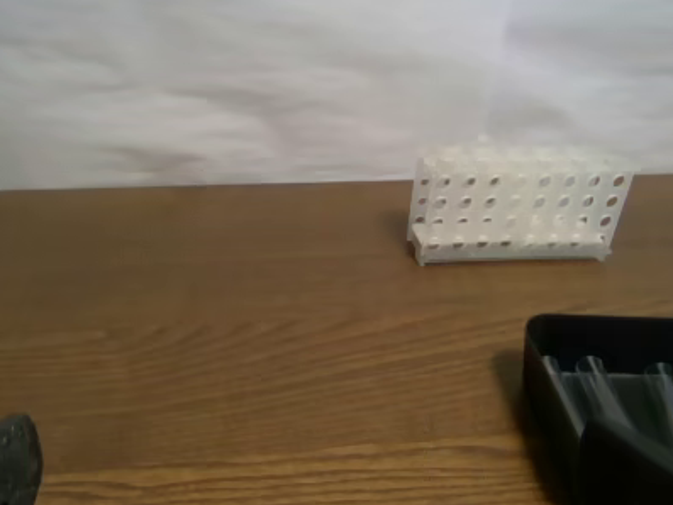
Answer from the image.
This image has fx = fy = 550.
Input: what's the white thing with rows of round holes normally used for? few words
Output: Holding test tubes upright
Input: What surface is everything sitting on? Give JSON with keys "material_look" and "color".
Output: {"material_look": "wood grain", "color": "brown"}
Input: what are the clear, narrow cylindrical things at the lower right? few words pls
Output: Clear tubes, likely test tubes
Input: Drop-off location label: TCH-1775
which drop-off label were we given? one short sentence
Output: The drop-off location label is TCH-1775.
Input: Is pixel (x=506, y=143) or pixel (x=277, y=334) the nearer one?
Output: Pixel (x=277, y=334)
Input: From where this photo was taken, how far away is the tubes at (x=668, y=410) in cm? Roughly is fine.
Output: 35 centimetres
